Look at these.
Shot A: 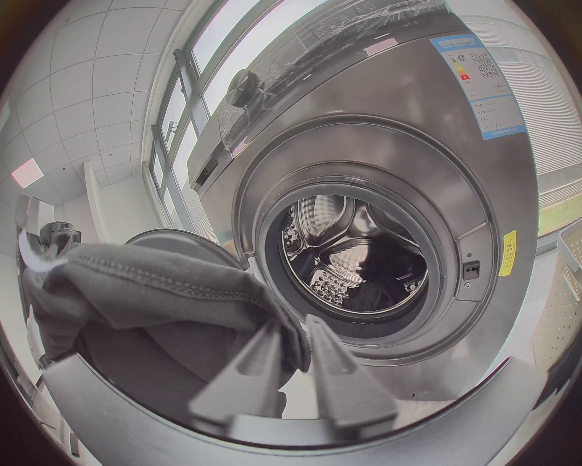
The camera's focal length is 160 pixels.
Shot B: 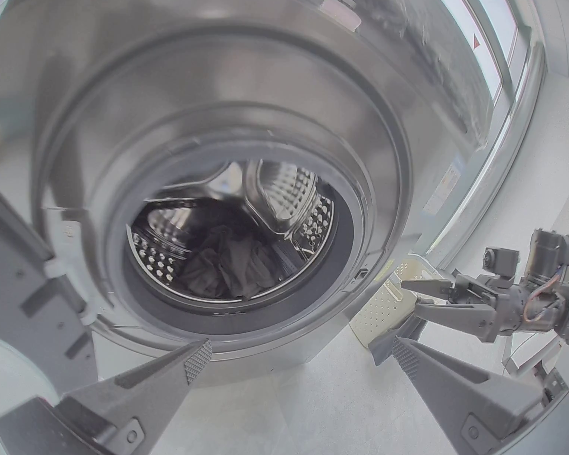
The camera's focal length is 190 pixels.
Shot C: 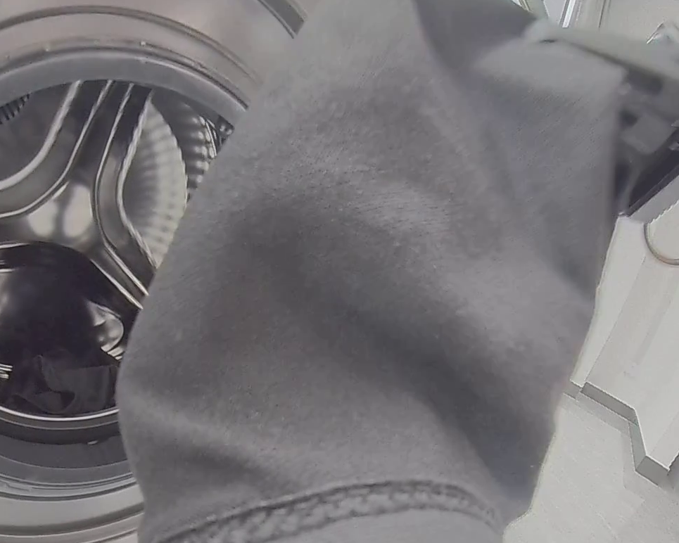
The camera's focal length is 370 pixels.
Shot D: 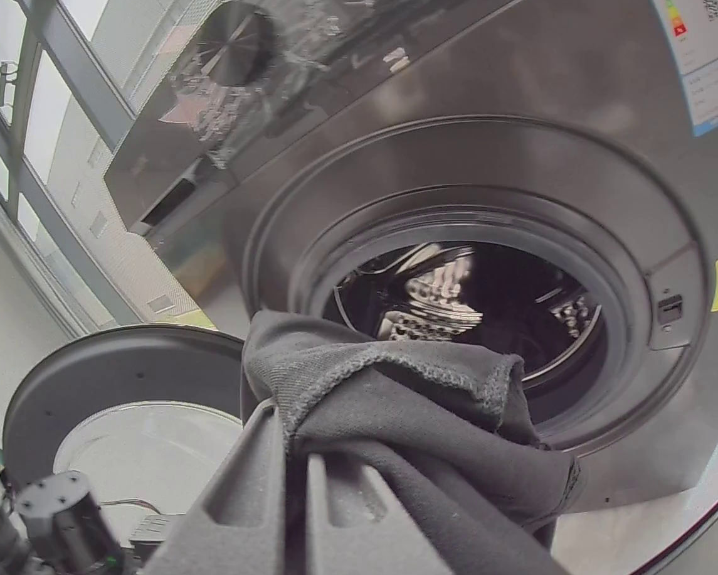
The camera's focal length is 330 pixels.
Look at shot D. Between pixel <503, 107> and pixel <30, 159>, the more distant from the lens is pixel <30, 159>.
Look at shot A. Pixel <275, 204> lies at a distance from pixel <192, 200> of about 220.5 centimeters.
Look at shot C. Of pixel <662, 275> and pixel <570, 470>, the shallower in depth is pixel <570, 470>.
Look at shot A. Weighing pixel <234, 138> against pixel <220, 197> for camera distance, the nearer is pixel <234, 138>.
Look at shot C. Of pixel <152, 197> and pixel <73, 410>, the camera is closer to pixel <73, 410>.
